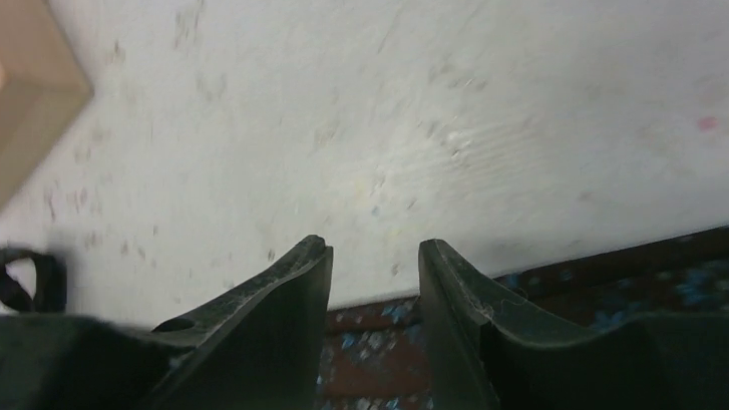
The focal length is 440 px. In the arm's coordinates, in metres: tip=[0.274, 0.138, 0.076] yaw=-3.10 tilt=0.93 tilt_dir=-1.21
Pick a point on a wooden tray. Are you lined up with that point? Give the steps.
Wooden tray: pixel (24, 83)
Spot straight below the gripper: (433, 226)
Gap right in the image ~ -0.254 m
Gap up in the image ~ 0.085 m
Image right, in the arm's axes = (cos(yaw), sin(yaw)) = (cos(-3.10), sin(-3.10)) = (-0.999, -0.042)
Image up, in the arm's axes = (-sin(yaw), cos(yaw)) = (0.042, -0.999)
Move = gap right * image right + gap up * image up = -0.254 * (-0.999, -0.042) + 0.085 * (0.042, -0.999) = (0.257, -0.074) m
Target = tip + move = (0.274, 0.138) + (0.257, -0.074) = (0.531, 0.064) m
Distance to move = sqrt(0.257**2 + (-0.074)**2) = 0.267 m
Lined up (within 0.02 m)? 0.267 >= 0.02, so no
